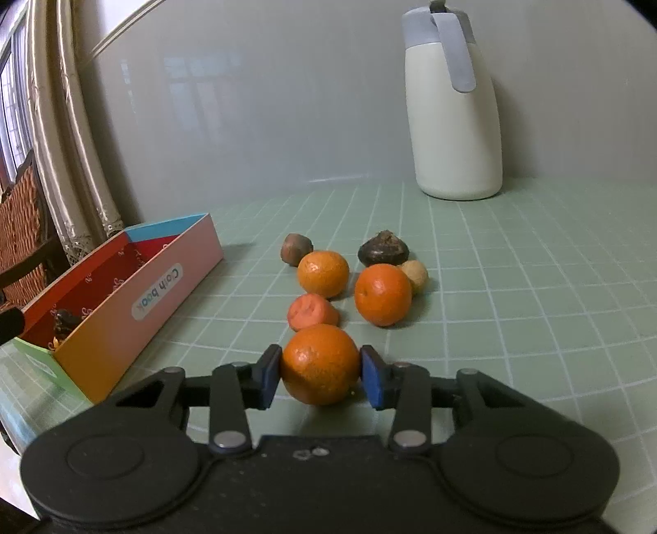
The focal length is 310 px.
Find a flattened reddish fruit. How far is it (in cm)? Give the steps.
Location: (312, 311)
Opposite edges: (286, 315), (335, 307)
Size in pixels = √((335 - 286)² + (315 - 307)²) = 50 px
Physical size ≈ 3.3 cm
Depth = focal length × physical size / size in pixels = 310 × 3.3 / 50 = 20.5 cm
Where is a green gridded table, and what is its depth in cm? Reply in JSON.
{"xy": [513, 288], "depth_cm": 19.7}
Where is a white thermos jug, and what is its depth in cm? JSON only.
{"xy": [453, 102], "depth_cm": 28.9}
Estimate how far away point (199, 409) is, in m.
0.154
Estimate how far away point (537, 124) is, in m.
0.358
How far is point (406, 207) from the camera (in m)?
0.377
